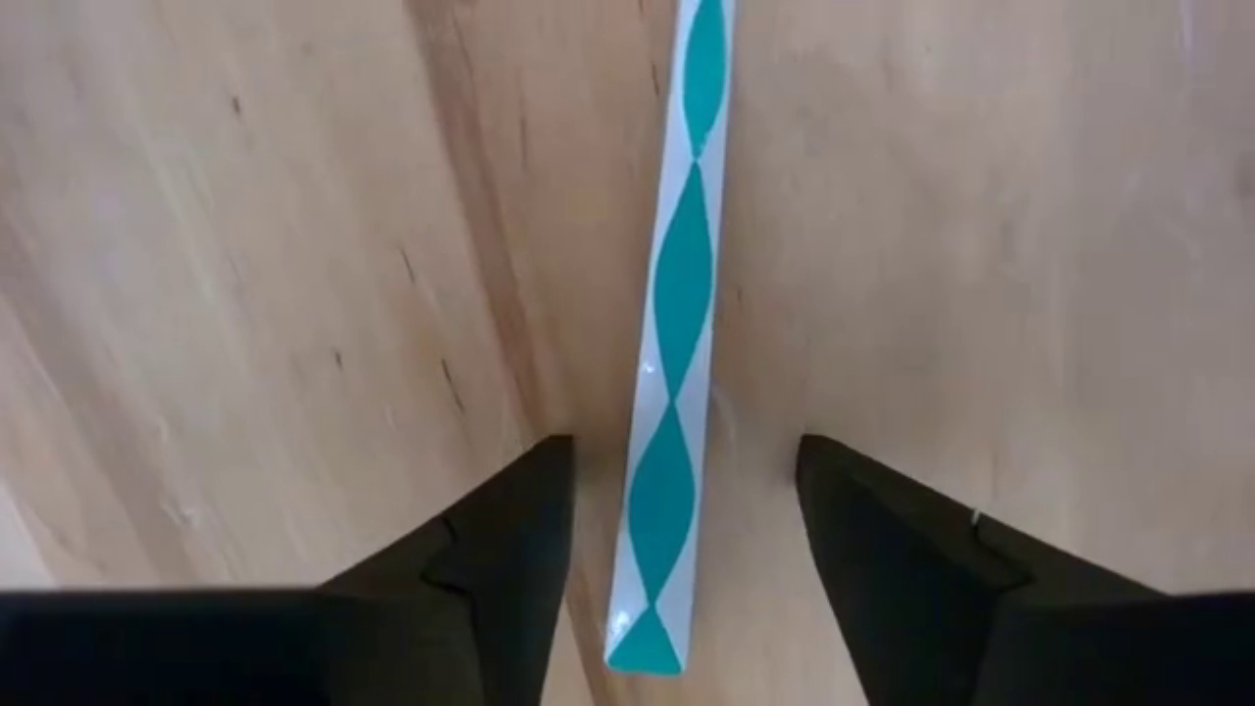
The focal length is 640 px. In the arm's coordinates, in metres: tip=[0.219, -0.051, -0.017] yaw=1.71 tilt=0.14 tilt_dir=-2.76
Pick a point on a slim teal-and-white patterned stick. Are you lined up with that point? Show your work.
Slim teal-and-white patterned stick: pixel (655, 555)
Spot straight below the gripper: (691, 470)
Offset right in the picture: about -0.006 m
Offset up in the picture: about -0.011 m
Picture right, in the arm's axes = (cos(yaw), sin(yaw)) = (cos(1.71), sin(1.71)) = (-0.139, 0.990)
Picture up, in the arm's axes = (-sin(yaw), cos(yaw)) = (-0.990, -0.139)
Move = offset right * picture right + offset up * picture up = -0.006 * (-0.139, 0.990) + (-0.011) * (-0.990, -0.139) = (0.012, -0.004) m
Goal = tip + move = (0.219, -0.051) + (0.012, -0.004) = (0.231, -0.055) m
Distance to move = sqrt(0.012^2 + (-0.004)^2) = 0.013 m
Lined up (within 0.02 m)? 0.013 < 0.02, so yes
